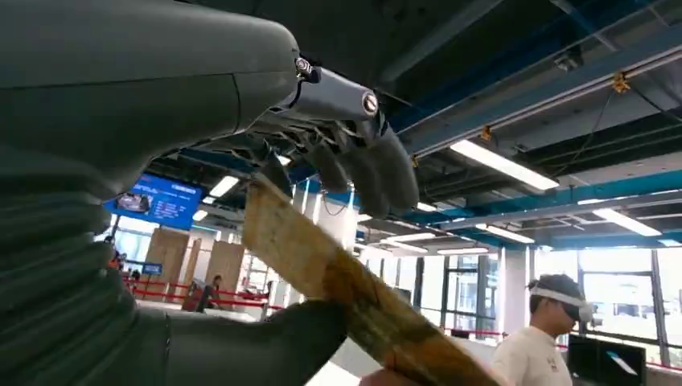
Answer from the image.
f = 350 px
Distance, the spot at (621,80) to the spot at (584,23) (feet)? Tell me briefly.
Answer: 1.1 ft
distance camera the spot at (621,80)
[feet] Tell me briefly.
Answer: I'd say 5.2 ft.
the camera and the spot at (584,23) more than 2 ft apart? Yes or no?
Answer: yes
